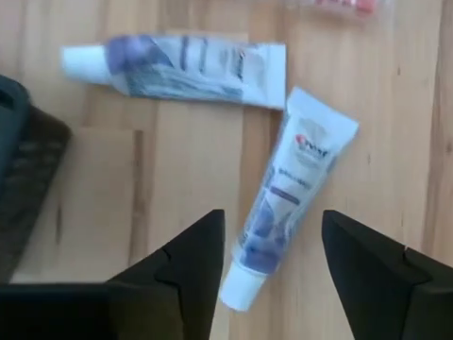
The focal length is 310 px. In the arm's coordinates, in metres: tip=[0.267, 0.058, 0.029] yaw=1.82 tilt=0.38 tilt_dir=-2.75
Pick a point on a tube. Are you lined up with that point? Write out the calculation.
Tube: pixel (185, 67)
Spot straight below the gripper: (275, 219)
Error right in the image ≈ -0.039 m
Error up in the image ≈ 0.068 m
Image right, in the arm's axes = (cos(yaw), sin(yaw)) = (cos(1.82), sin(1.82)) = (-0.247, 0.969)
Image up, in the arm's axes = (-sin(yaw), cos(yaw)) = (-0.969, -0.247)
Move = error right × image right + error up × image up = -0.039 × (-0.247, 0.969) + 0.068 × (-0.969, -0.247) = (-0.056, -0.055) m
Target = tip + move = (0.267, 0.058) + (-0.056, -0.055) = (0.211, 0.003) m
Distance to move = √((-0.056)² + (-0.055)²) = 0.078 m
Lined up (within 0.02 m)? 0.078 ≥ 0.02, so no
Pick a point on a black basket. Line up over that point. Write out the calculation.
Black basket: pixel (17, 141)
Spot straight below the gripper: (275, 219)
Error right in the image ≈ -0.085 m
Error up in the image ≈ 0.030 m
Image right, in the arm's axes = (cos(yaw), sin(yaw)) = (cos(1.82), sin(1.82)) = (-0.247, 0.969)
Image up, in the arm's axes = (-sin(yaw), cos(yaw)) = (-0.969, -0.247)
Move = error right × image right + error up × image up = -0.085 × (-0.247, 0.969) + 0.030 × (-0.969, -0.247) = (-0.008, -0.090) m
Target = tip + move = (0.267, 0.058) + (-0.008, -0.090) = (0.259, -0.032) m
Distance to move = √((-0.008)² + (-0.090)²) = 0.090 m
Lined up already (within 0.02 m)? 0.090 ≥ 0.02, so no
